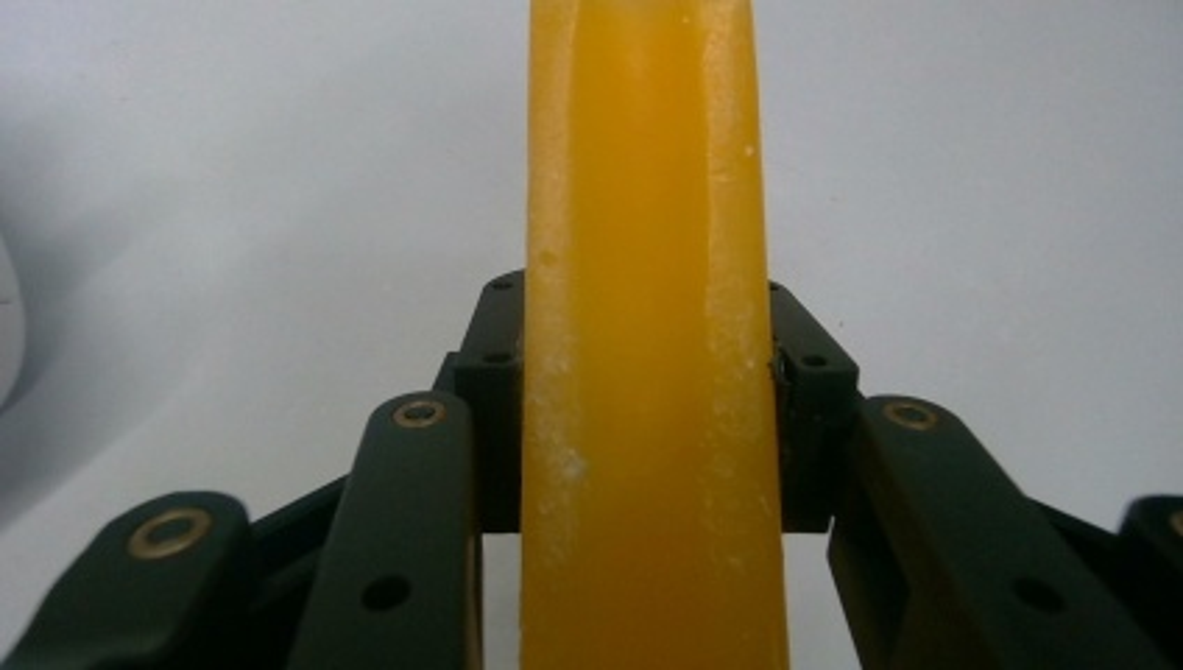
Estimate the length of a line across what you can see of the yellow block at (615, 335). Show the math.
Actual size ≈ 3.2 cm
Edges: (525, 335), (768, 335)
Apparent size = 768 − 525 = 243 px
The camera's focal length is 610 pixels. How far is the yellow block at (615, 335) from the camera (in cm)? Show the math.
Depth = focal length × actual size / apparent size = 610 × 3.2 / 243 = 8.0 cm
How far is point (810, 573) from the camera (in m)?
0.178
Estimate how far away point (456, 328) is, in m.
0.187
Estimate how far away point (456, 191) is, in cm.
19.9
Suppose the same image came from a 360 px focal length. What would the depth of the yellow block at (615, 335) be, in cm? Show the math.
Depth = focal length × actual size / apparent size = 360 × 3.2 / 243 = 4.7 cm
